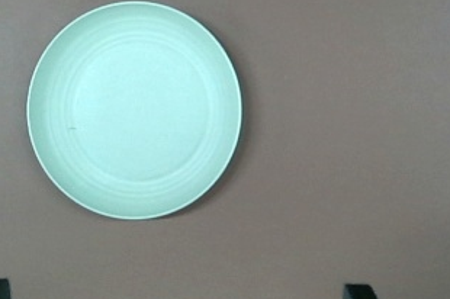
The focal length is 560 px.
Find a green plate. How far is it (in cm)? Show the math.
Pixel: (135, 90)
Edges: (135, 2), (135, 218)
Size in the image = 218 - 2 = 216 px
Physical size ≈ 22.8 cm
Depth = focal length · physical size / size in the image = 560 · 22.8 / 216 = 59.1 cm
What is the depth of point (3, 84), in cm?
62.0
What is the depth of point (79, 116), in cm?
60.7
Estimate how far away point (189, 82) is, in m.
0.598
